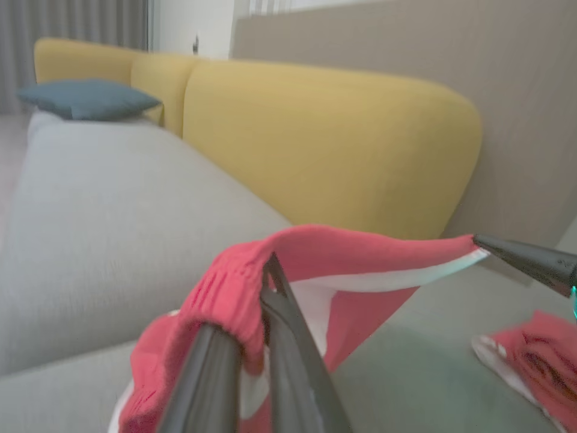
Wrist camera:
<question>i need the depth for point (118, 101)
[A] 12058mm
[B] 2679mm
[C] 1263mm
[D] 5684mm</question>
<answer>[C]</answer>
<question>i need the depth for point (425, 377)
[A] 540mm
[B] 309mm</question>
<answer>[B]</answer>
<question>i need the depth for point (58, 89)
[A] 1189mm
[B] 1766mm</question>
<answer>[A]</answer>
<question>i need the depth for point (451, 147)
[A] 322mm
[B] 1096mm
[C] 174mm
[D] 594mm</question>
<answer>[D]</answer>
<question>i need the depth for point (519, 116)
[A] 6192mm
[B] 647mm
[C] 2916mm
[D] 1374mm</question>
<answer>[B]</answer>
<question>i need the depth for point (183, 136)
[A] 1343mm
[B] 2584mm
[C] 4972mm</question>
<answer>[A]</answer>
